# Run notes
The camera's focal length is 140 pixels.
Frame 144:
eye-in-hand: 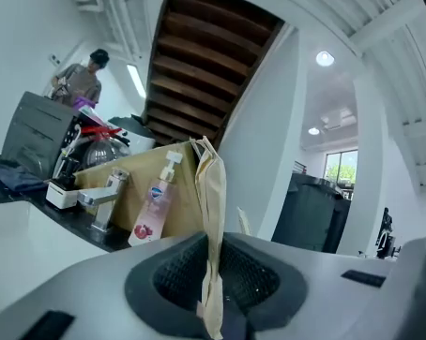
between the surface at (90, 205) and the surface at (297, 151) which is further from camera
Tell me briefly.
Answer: the surface at (297, 151)
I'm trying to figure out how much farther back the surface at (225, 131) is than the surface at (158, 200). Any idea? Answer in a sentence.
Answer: The gap is 225.1 centimetres.
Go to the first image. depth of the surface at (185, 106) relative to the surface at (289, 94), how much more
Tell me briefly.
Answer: Around 112.3 centimetres deeper.
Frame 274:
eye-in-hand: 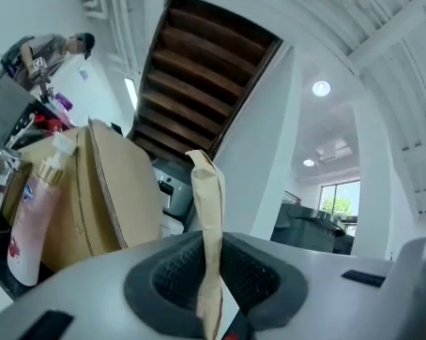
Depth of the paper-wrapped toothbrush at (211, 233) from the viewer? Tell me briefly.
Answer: Maybe 9.6 centimetres.
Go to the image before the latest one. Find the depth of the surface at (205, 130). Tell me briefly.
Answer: Approximately 224.2 centimetres.
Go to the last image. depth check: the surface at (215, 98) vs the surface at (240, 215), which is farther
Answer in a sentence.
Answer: That would be the surface at (215, 98).
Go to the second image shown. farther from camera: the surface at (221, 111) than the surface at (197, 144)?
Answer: no
